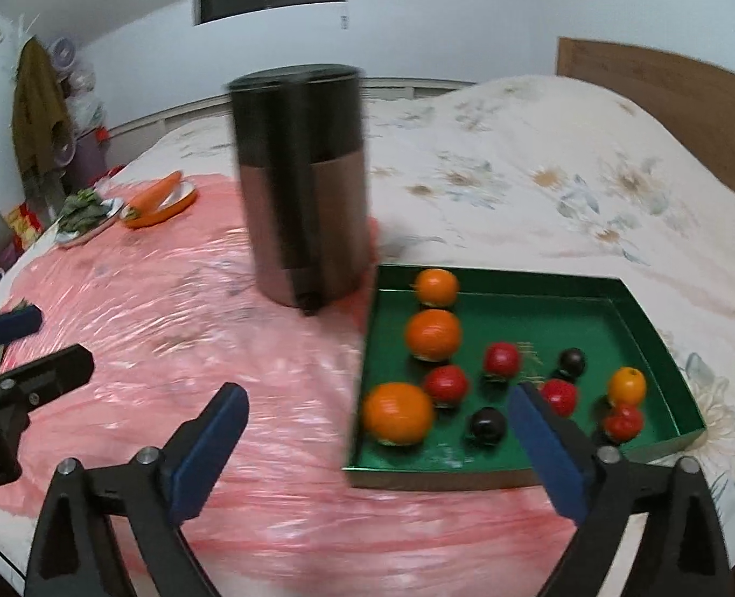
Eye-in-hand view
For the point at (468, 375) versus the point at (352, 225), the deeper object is the point at (352, 225).
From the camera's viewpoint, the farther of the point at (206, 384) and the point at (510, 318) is the point at (510, 318).
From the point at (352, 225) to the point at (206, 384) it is twenty centimetres.
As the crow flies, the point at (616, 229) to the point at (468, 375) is forty-one centimetres.
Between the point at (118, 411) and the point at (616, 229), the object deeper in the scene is the point at (616, 229).
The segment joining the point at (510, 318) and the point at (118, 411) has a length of thirty-eight centimetres.
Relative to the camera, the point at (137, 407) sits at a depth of twenty-two centimetres.
